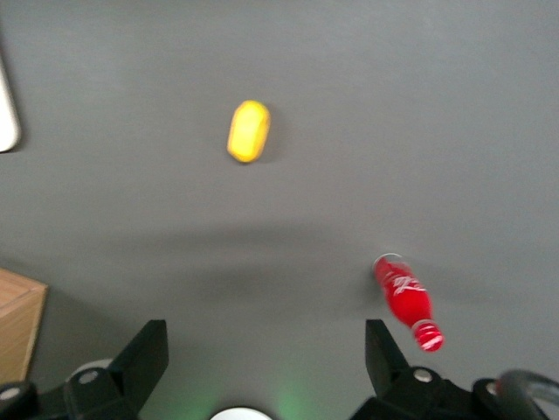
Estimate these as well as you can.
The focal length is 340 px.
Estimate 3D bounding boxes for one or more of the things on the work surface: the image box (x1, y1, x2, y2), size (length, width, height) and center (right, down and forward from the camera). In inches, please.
red coca-cola bottle: [373, 254, 445, 352]; [1.9, 1.0, 7.8]; [6.2, 4.1, 16.9] in
yellow capsule-shaped object: [227, 101, 270, 163]; [3.1, 1.9, 1.7]; [-1.6, -4.3, 18.3] in

